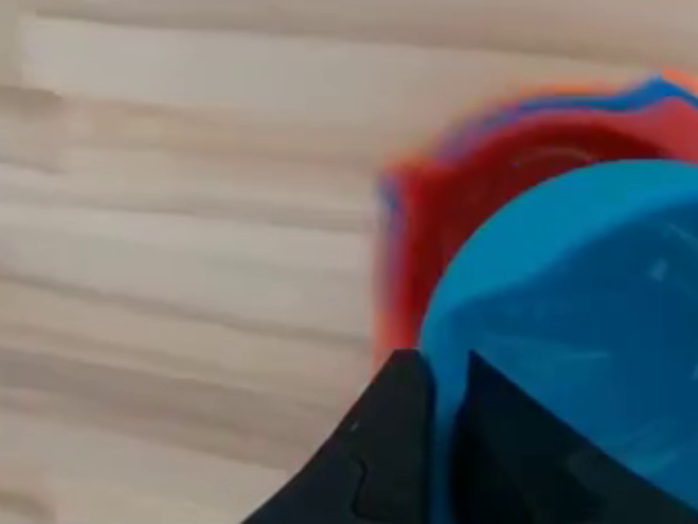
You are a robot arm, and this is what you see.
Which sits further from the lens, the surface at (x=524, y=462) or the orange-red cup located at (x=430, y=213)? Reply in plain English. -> The orange-red cup located at (x=430, y=213).
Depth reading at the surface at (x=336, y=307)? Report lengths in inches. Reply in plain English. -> About 9.1 inches from the camera.
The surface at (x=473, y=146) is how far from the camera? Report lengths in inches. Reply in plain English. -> About 8.3 inches.
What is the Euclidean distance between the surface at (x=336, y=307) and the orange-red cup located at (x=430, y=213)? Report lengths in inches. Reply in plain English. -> 1.7 inches or so.
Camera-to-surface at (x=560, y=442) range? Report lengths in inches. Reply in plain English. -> About 3.0 inches from the camera.
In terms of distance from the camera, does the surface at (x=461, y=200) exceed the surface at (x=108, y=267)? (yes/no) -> no
